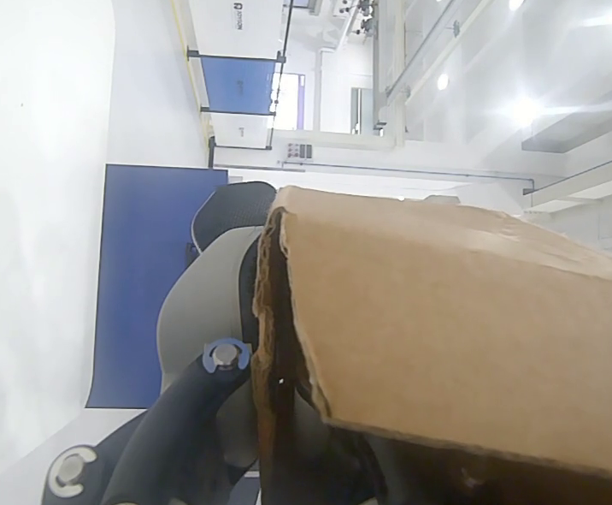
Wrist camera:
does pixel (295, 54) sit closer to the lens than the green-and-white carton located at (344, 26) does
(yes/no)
I don't see a green-and-white carton.

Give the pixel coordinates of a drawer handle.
This photo doesn't show any drawer handle.

Out of pixel (78, 379) and pixel (242, 109), which one is the farther away?
The more distant is pixel (242, 109).

Point to the carton.
(516, 365)

